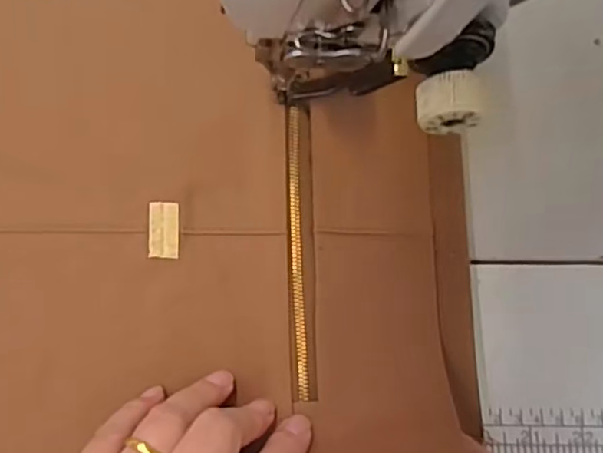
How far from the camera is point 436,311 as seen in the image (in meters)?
0.302

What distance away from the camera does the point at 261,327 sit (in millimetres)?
287

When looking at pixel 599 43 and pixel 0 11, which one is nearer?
pixel 0 11

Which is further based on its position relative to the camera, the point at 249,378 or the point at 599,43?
the point at 599,43

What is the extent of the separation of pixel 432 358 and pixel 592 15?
8.03 inches

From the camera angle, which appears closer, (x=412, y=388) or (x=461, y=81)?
(x=461, y=81)

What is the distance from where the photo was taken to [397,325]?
0.297 meters

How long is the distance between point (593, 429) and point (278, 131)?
213 mm

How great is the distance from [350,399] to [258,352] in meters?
0.048

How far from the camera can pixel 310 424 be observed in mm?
268

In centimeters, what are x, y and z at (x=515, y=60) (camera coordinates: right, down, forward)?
(11.1, -8.6, 35.4)

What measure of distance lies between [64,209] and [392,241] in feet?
0.541

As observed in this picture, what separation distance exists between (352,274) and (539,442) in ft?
0.397

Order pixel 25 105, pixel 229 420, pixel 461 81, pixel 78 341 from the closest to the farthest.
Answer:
pixel 461 81
pixel 229 420
pixel 78 341
pixel 25 105

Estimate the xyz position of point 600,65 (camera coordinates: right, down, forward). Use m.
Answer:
(0.153, -0.081, 0.353)

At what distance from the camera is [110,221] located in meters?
0.287

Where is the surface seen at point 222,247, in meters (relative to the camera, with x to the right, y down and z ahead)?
(-0.041, 0.011, 0.293)

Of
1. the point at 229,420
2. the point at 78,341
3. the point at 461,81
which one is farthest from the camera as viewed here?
the point at 78,341

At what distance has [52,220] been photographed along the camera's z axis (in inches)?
11.14

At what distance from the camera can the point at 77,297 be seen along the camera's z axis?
27.4 cm

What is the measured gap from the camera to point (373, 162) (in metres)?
0.315

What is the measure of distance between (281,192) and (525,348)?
144 millimetres

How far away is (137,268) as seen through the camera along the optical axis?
0.931ft
